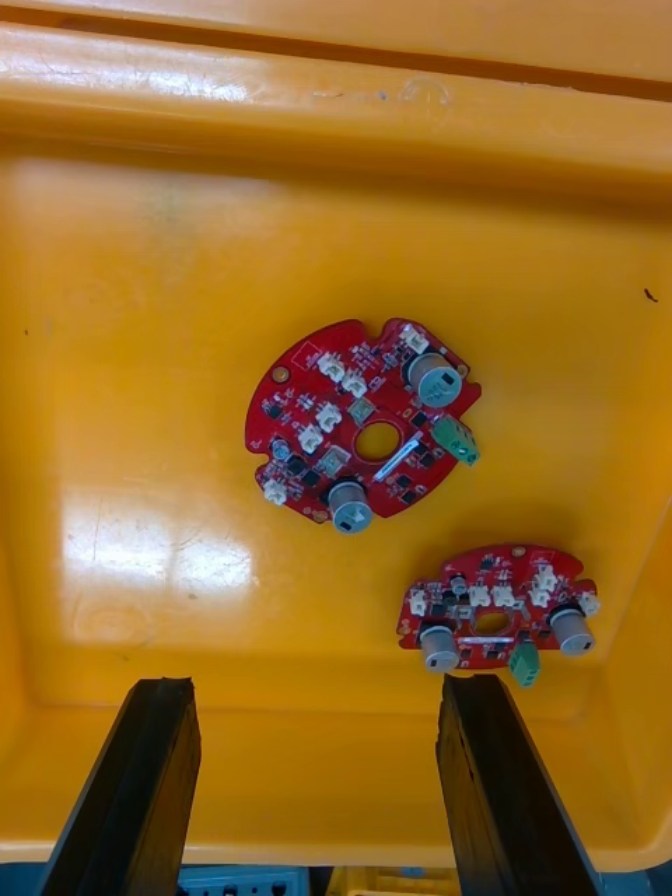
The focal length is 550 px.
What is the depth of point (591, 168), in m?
0.135
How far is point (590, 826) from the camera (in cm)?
26.2
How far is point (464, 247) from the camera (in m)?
0.200
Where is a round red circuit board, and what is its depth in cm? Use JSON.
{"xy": [308, 430], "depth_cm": 21.3}
